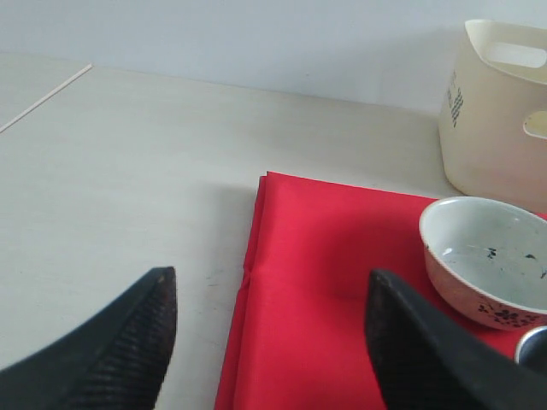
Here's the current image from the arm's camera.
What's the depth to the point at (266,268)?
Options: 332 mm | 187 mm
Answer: 332 mm
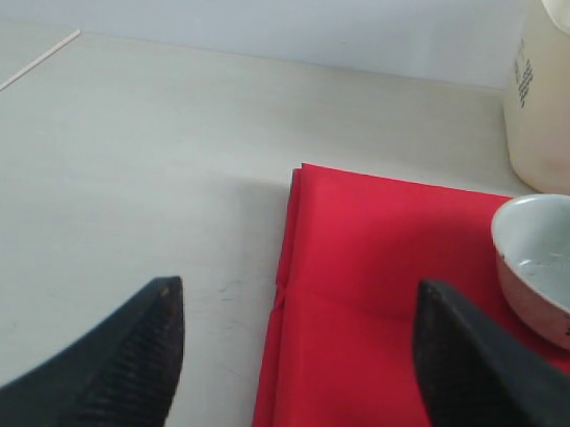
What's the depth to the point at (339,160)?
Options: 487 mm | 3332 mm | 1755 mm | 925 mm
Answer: 487 mm
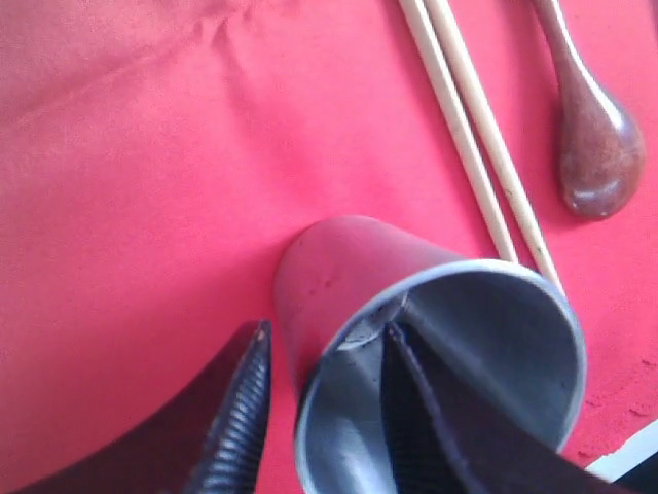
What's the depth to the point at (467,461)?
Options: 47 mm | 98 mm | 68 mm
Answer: 68 mm
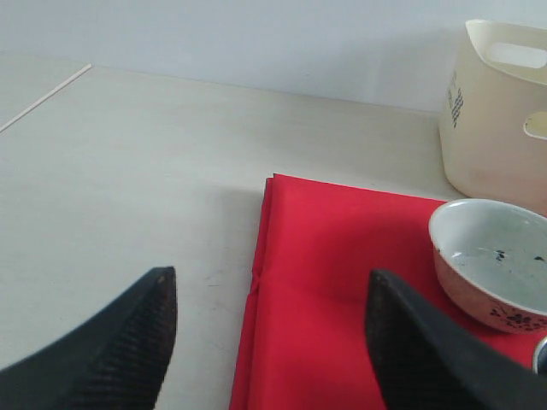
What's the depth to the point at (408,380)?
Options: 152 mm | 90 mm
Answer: 90 mm
